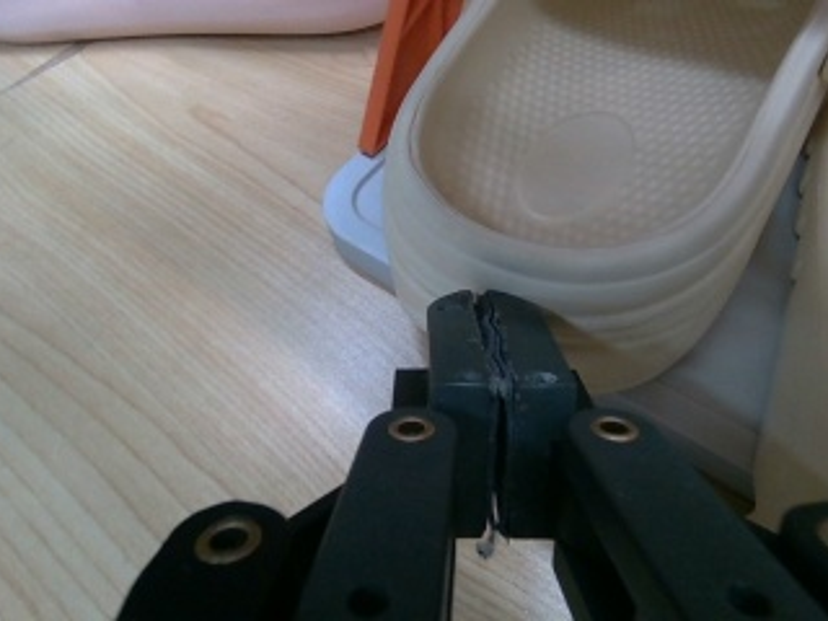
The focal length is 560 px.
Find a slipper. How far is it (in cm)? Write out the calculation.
Pixel: (601, 128)
Opposite edges: (441, 49), (762, 222)
Size in pixels = √((762 − 441)² + (222 − 49)²) = 365 px
Physical size ≈ 7.5 cm
Distance = focal length × physical size ÷ size in pixels = 560 × 7.5 ÷ 365 = 11.5 cm
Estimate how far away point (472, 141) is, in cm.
12.3
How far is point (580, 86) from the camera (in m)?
0.132
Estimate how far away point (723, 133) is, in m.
0.112
